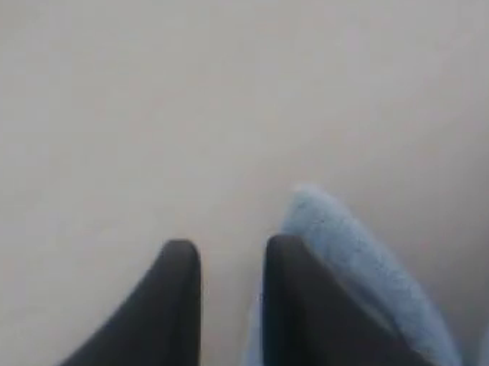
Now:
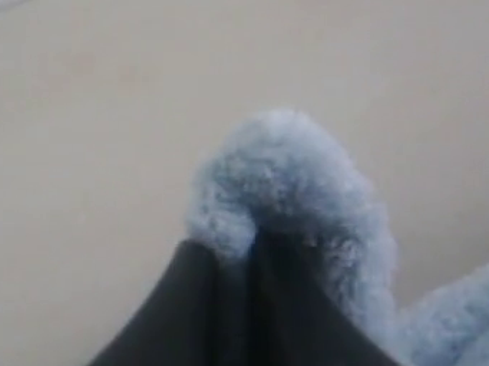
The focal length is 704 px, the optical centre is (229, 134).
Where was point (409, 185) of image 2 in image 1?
[103, 198]
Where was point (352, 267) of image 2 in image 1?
moved
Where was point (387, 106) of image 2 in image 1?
[65, 116]
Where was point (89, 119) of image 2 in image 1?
out of view
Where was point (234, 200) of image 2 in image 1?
moved
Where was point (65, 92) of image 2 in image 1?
out of view
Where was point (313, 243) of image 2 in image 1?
moved
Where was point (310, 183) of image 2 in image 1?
moved
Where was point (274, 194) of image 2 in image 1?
moved
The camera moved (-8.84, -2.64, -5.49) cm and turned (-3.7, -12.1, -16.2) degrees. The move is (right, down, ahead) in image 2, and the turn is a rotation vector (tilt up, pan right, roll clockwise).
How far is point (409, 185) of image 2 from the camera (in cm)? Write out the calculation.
In image 1: (103, 198)
Lens distortion: small
Without the rotation = (103, 198) rotated by (3.7, 12.1, 16.2) degrees = (245, 136)
Shift in x = 245 − 409 = -164 px
Pixels from centre = 245 − 229 = 16 px
Depth = (focal length × move right − pixels from centre × move ahead) / shift = (704 × (-8.84) − 16 × (-5.49)) / (-164) = (-6223.36 − (-87.84)) / (-164) = -6135.52 / (-164) = 37.4 cm
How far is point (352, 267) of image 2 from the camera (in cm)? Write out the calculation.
In image 1: it moved, so can't triangulate
Depth by eye ≈ 12.0 cm
